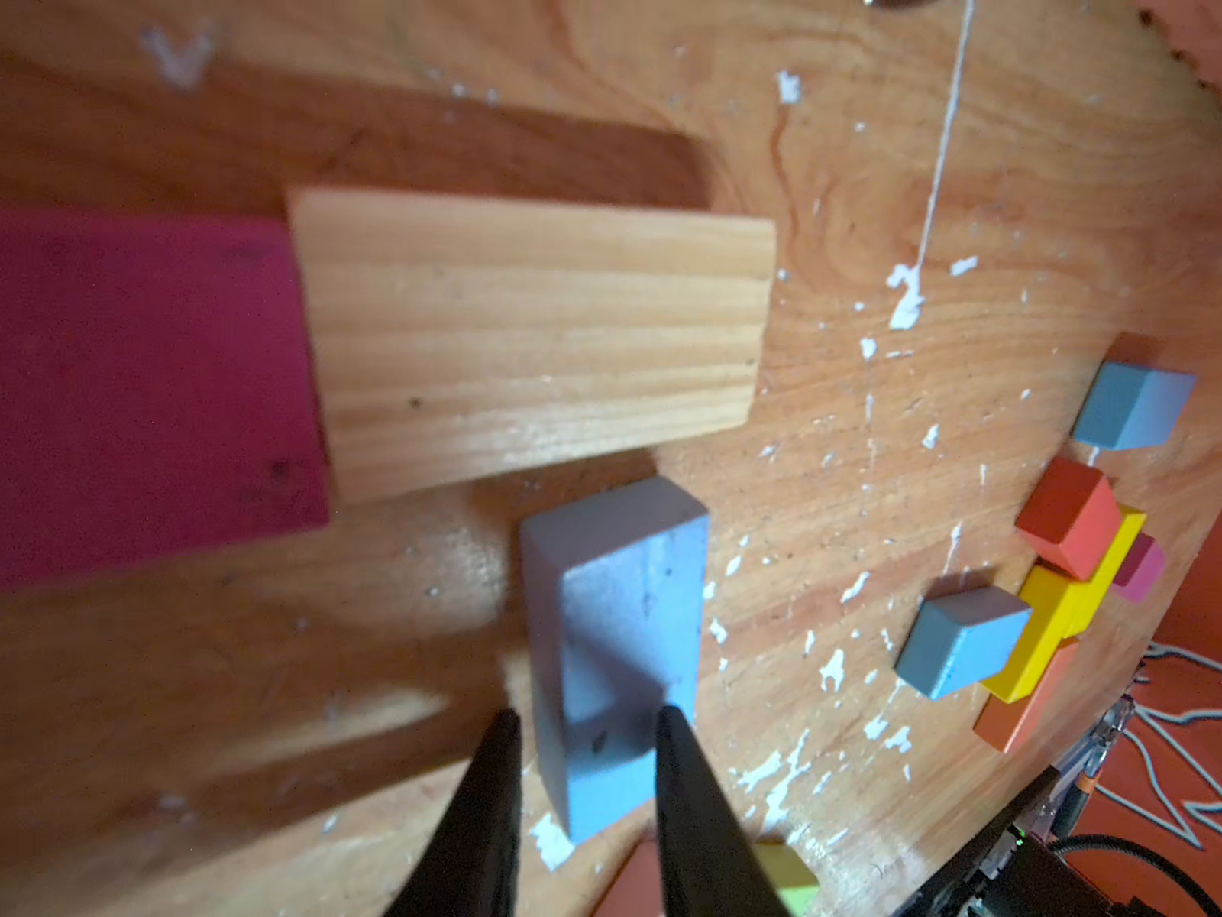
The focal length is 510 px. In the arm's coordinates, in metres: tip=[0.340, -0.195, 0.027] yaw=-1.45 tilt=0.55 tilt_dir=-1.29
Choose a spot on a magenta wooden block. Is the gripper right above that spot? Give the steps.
Magenta wooden block: at (69, 396)
Going straight down, the gripper lands at: (588, 734)
Gap right in the image ≈ -0.051 m
Gap up in the image ≈ 0.071 m
Image right, in the arm's axes = (cos(yaw), sin(yaw)) = (cos(-1.45), sin(-1.45)) = (0.121, -0.993)
Image up, in the arm's axes = (-sin(yaw), cos(yaw)) = (0.993, 0.121)
Move = gap right × image right + gap up × image up = -0.051 × (0.121, -0.993) + 0.071 × (0.993, 0.121) = (0.064, 0.059) m
Target = tip + move = (0.340, -0.195) + (0.064, 0.059) = (0.404, -0.136) m
Length of the move = √(0.064² + 0.059²) = 0.087 m
Lined up (within 0.02 m)? 0.087 ≥ 0.02, so no
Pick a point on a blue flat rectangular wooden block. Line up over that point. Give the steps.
Blue flat rectangular wooden block: at (619, 627)
Going straight down, the gripper lands at: (588, 734)
Gap right in the image ≈ 0.002 m
Gap up in the image ≈ 0.026 m
Image right, in the arm's axes = (cos(yaw), sin(yaw)) = (cos(-1.45), sin(-1.45)) = (0.121, -0.993)
Image up, in the arm's axes = (-sin(yaw), cos(yaw)) = (0.993, 0.121)
Move = gap right × image right + gap up × image up = 0.002 × (0.121, -0.993) + 0.026 × (0.993, 0.121) = (0.026, 0.001) m
Target = tip + move = (0.340, -0.195) + (0.026, 0.001) = (0.366, -0.194) m
Length of the move = √(0.026² + 0.001²) = 0.026 m
Lined up to begin with (within 0.02 m)? 0.026 ≥ 0.02, so no
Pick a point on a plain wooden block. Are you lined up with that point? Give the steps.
Plain wooden block: at (528, 340)
Going straight down, the gripper lands at: (588, 734)
Gap right in the image ≈ -0.012 m
Gap up in the image ≈ 0.071 m
Image right, in the arm's axes = (cos(yaw), sin(yaw)) = (cos(-1.45), sin(-1.45)) = (0.121, -0.993)
Image up, in the arm's axes = (-sin(yaw), cos(yaw)) = (0.993, 0.121)
Move = gap right × image right + gap up × image up = -0.012 × (0.121, -0.993) + 0.071 × (0.993, 0.121) = (0.069, 0.021) m
Target = tip + move = (0.340, -0.195) + (0.069, 0.021) = (0.409, -0.174) m
Length of the move = √(0.069² + 0.021²) = 0.072 m
Lined up (within 0.02 m)? 0.072 ≥ 0.02, so no
